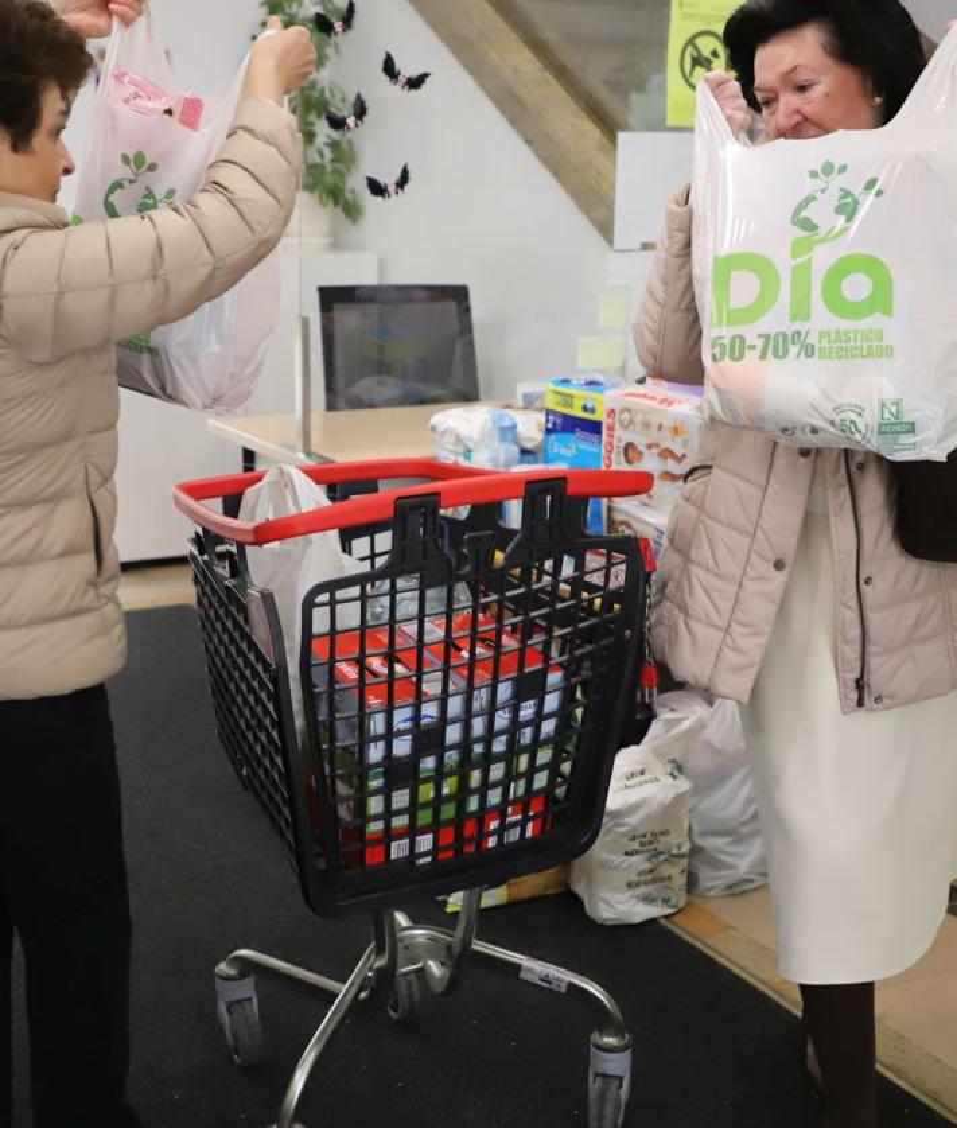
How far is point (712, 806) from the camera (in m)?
2.549
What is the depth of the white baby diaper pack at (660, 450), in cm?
244.1
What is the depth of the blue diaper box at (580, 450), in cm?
266.2
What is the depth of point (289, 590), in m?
1.493
